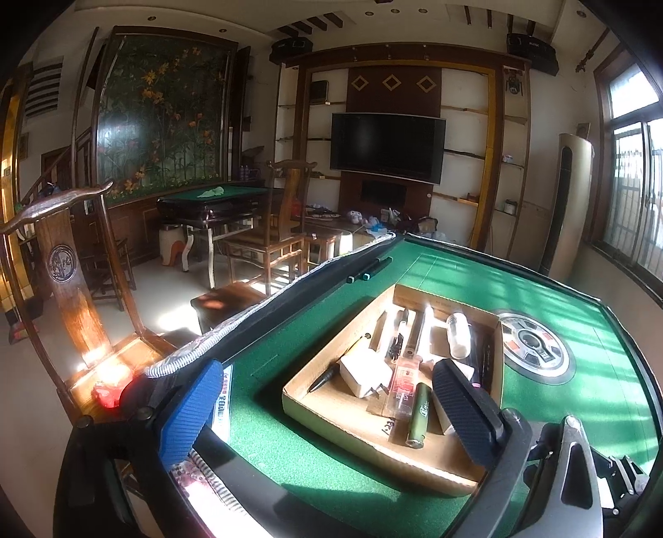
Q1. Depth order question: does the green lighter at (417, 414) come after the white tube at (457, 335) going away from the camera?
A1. No.

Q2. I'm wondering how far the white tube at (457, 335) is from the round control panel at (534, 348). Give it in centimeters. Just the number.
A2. 19.6

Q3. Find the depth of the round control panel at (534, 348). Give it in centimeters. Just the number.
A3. 33.8

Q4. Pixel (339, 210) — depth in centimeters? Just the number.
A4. 296.7

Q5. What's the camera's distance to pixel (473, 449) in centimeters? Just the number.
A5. 6.1

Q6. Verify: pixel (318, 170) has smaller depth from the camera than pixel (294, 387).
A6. No.

